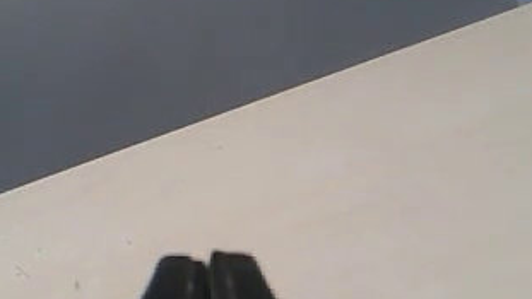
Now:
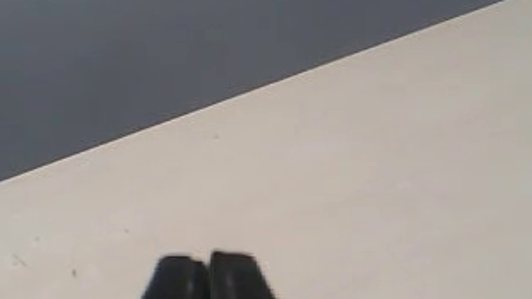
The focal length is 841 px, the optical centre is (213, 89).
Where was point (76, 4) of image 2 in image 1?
[78, 15]
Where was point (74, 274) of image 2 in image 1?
[77, 285]
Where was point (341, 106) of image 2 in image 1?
[344, 117]
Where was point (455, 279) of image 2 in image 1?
[460, 290]
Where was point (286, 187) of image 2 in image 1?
[289, 197]
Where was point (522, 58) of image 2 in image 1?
[525, 69]
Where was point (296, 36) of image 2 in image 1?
[299, 47]
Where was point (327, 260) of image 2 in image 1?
[331, 271]
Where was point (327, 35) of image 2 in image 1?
[329, 46]
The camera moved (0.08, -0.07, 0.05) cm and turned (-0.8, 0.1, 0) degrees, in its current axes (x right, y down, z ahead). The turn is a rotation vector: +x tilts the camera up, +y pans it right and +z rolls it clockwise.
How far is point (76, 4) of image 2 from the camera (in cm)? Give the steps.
In image 1: (78, 15)
Lens distortion: small
Without the rotation = (78, 15) rotated by (0.8, -0.1, 0) degrees = (76, 3)
Shift in y = 3 − 4 = -1 px, too small to triangulate
Depth ≈ 87.5 cm
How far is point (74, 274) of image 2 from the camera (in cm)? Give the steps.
In image 1: (77, 285)
Lens distortion: small
Without the rotation = (77, 285) rotated by (0.8, -0.1, 0) degrees = (76, 273)
Shift in x = 76 − 74 = 2 px, too small to triangulate
Depth ≈ 53.4 cm
